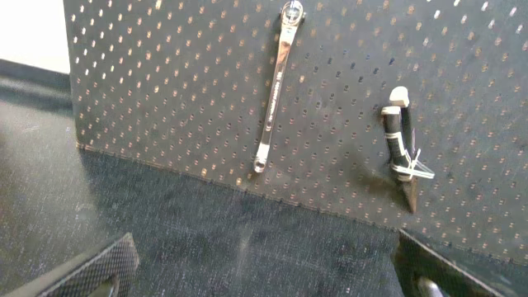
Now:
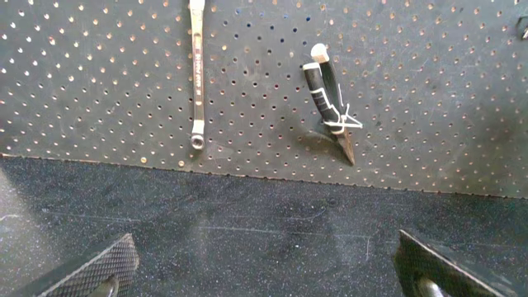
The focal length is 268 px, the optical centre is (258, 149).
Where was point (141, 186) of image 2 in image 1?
[199, 197]
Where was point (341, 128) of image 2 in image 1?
[410, 175]
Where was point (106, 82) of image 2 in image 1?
[186, 96]
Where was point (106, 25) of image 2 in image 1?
[197, 47]
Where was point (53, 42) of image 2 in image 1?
[148, 56]
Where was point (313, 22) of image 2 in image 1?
[397, 65]
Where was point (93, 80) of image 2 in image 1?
[175, 93]
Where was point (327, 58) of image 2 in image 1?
[406, 103]
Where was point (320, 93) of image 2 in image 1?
[396, 139]
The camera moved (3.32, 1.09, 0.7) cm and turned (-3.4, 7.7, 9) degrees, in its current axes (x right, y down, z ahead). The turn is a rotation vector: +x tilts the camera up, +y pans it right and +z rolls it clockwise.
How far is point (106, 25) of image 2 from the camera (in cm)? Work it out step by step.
In image 1: (197, 47)
Lens distortion: small
Corrected for the turn = (197, 47) rotated by (3.4, -7.7, -9) degrees = (138, 38)
Disparity in x = 138 − 106 = 32 px
Pixels from centre = 138 − 258 = -120 px
Depth = (focal length × move right − pixels from centre × move ahead) ÷ disparity = (268 × 3.32 − (-120) × 0.7) ÷ 32 = (889.76 − (-84)) ÷ 32 = 973.76 ÷ 32 = 30.4 cm
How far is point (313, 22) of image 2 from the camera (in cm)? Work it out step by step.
In image 1: (397, 65)
Lens distortion: small
Corrected for the turn = (397, 65) rotated by (3.4, -7.7, -9) degrees = (341, 35)
Disparity in x = 341 − 313 = 28 px
Pixels from centre = 341 − 258 = 83 px
Depth = (focal length × move right − pixels from centre × move ahead) ÷ disparity = (268 × 3.32 − 83 × 0.7) ÷ 28 = (889.76 − 58.1) ÷ 28 = 831.66 ÷ 28 = 29.7 cm
